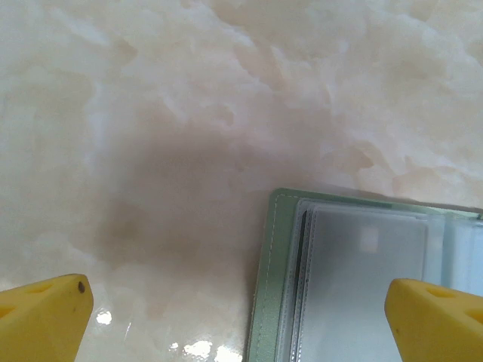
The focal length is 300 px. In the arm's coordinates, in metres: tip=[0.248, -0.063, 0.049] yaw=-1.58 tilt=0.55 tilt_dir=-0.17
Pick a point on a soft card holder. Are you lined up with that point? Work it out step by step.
Soft card holder: pixel (355, 271)
Going straight down, the gripper lands at: (229, 267)
Error right in the picture ~ 0.058 m
Error up in the picture ~ -0.002 m
Picture right, in the arm's axes = (cos(yaw), sin(yaw)) = (cos(-1.58), sin(-1.58)) = (-0.009, -1.000)
Picture up, in the arm's axes = (-sin(yaw), cos(yaw)) = (1.000, -0.009)
Move = error right * picture right + error up * picture up = 0.058 * (-0.009, -1.000) + (-0.002) * (1.000, -0.009) = (-0.003, -0.058) m
Target = tip + move = (0.248, -0.063) + (-0.003, -0.058) = (0.245, -0.121) m
Length of the move = sqrt((-0.003)**2 + (-0.058)**2) = 0.058 m
Lined up (within 0.02 m)? 0.058 >= 0.02, so no
